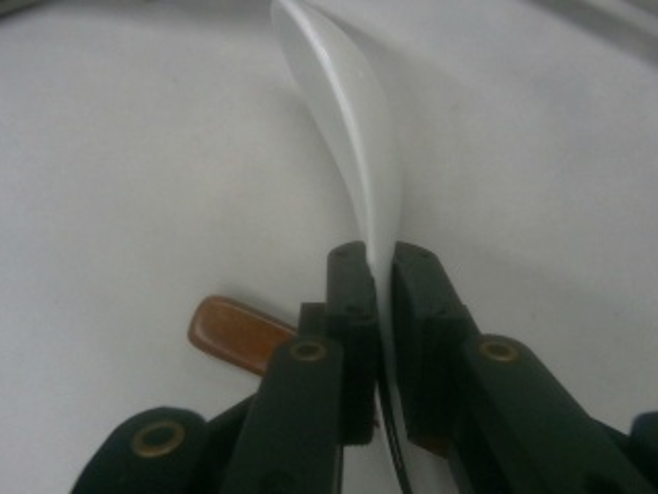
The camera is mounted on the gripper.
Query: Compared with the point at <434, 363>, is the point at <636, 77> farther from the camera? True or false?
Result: True
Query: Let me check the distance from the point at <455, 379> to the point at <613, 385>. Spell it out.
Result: Two inches
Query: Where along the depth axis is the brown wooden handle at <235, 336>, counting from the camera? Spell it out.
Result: Five inches
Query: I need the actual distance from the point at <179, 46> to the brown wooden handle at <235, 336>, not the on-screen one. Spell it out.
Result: Four inches
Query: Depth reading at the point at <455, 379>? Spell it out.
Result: Three inches
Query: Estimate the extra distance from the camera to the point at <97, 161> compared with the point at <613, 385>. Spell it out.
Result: Two inches
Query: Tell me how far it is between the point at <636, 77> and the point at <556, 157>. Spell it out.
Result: One inch
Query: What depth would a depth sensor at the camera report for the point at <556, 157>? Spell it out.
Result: Four inches
